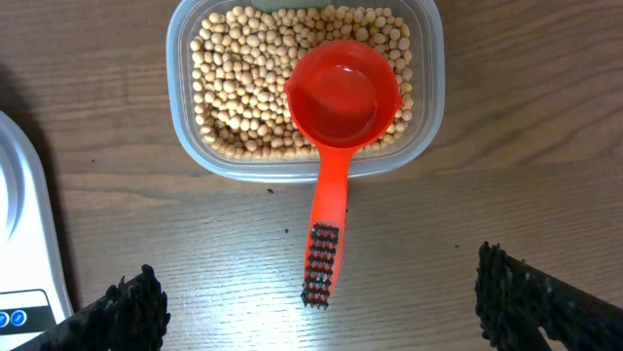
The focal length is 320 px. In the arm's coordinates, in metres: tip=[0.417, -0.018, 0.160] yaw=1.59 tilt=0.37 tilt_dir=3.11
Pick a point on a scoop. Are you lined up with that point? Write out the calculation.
Scoop: at (343, 93)
Spot straight below the gripper: (306, 224)
Offset right in the picture ≈ 0.022 m
Offset up in the picture ≈ 0.079 m
Picture right, in the arm's axes = (cos(yaw), sin(yaw)) = (cos(1.59), sin(1.59)) = (-0.019, 1.000)
Picture up, in the arm's axes = (-sin(yaw), cos(yaw)) = (-1.000, -0.019)
Move = offset right · picture right + offset up · picture up = 0.022 · (-0.019, 1.000) + 0.079 · (-1.000, -0.019) = (-0.079, 0.020) m
Goal = tip + move = (0.417, -0.018) + (-0.079, 0.020) = (0.338, 0.002) m
Distance to move = √((-0.079)² + 0.020²) = 0.081 m
Lined up (within 0.02 m)? 0.081 ≥ 0.02, so no
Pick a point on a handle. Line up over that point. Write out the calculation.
Handle: at (332, 185)
Spot straight below the gripper: (306, 224)
Offset right in the picture ≈ 0.014 m
Offset up in the picture ≈ 0.023 m
Picture right, in the arm's axes = (cos(yaw), sin(yaw)) = (cos(1.59), sin(1.59)) = (-0.019, 1.000)
Picture up, in the arm's axes = (-sin(yaw), cos(yaw)) = (-1.000, -0.019)
Move = offset right · picture right + offset up · picture up = 0.014 · (-0.019, 1.000) + 0.023 · (-1.000, -0.019) = (-0.023, 0.014) m
Goal = tip + move = (0.417, -0.018) + (-0.023, 0.014) = (0.394, -0.004) m
Distance to move = √((-0.023)² + 0.014²) = 0.027 m
Already lined up (within 0.02 m)? 0.027 ≥ 0.02, so no
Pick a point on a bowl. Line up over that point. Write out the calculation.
Bowl: at (373, 162)
Spot straight below the gripper: (306, 224)
Offset right in the picture ≈ 0.041 m
Offset up in the picture ≈ 0.036 m
Picture right, in the arm's axes = (cos(yaw), sin(yaw)) = (cos(1.59), sin(1.59)) = (-0.019, 1.000)
Picture up, in the arm's axes = (-sin(yaw), cos(yaw)) = (-1.000, -0.019)
Move = offset right · picture right + offset up · picture up = 0.041 · (-0.019, 1.000) + 0.036 · (-1.000, -0.019) = (-0.037, 0.040) m
Goal = tip + move = (0.417, -0.018) + (-0.037, 0.040) = (0.380, 0.022) m
Distance to move = √((-0.037)² + 0.040²) = 0.054 m
Already lined up (within 0.02 m)? 0.054 ≥ 0.02, so no
